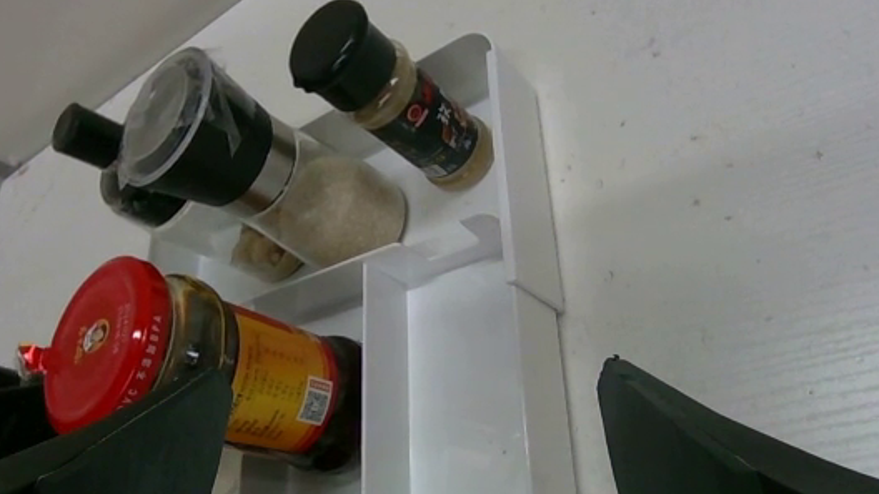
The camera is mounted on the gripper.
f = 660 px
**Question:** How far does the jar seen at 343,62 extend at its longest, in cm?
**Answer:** close to 10.8 cm

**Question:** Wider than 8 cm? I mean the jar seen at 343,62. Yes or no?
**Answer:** No

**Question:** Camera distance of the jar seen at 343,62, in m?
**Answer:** Somewhere near 0.255 m.

